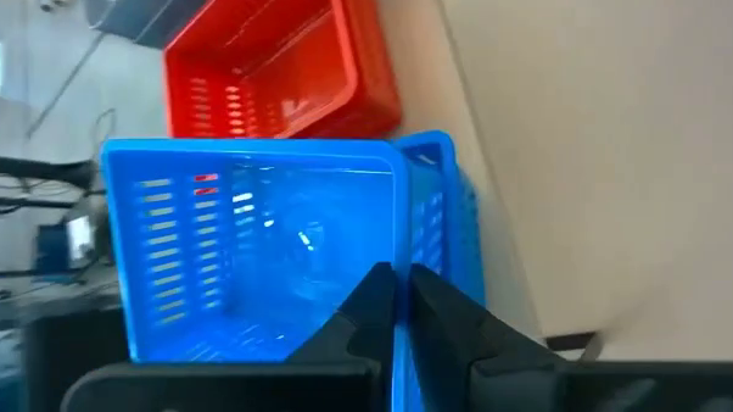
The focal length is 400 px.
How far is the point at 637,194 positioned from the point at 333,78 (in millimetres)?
242

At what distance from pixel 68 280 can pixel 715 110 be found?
3362 mm

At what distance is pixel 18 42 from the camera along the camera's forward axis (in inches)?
134.54

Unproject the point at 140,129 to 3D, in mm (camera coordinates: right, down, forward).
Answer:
(-1353, -456, 2345)

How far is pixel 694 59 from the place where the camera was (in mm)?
278

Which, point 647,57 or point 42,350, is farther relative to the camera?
point 42,350

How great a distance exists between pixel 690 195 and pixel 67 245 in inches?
133.23

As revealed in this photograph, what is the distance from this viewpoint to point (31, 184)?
270.5cm

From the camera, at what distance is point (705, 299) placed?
10.53 inches

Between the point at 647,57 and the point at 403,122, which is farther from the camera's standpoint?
the point at 647,57

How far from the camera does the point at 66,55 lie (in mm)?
2994

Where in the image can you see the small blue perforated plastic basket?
(252,243)

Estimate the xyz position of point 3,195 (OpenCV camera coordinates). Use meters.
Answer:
(-2.407, -0.069, 2.574)

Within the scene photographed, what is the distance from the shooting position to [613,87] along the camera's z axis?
1.009 ft

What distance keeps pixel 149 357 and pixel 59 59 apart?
3.92 metres

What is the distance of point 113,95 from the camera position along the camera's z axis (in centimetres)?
263.6

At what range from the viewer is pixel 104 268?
256.7cm

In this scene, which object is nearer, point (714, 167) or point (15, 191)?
point (714, 167)
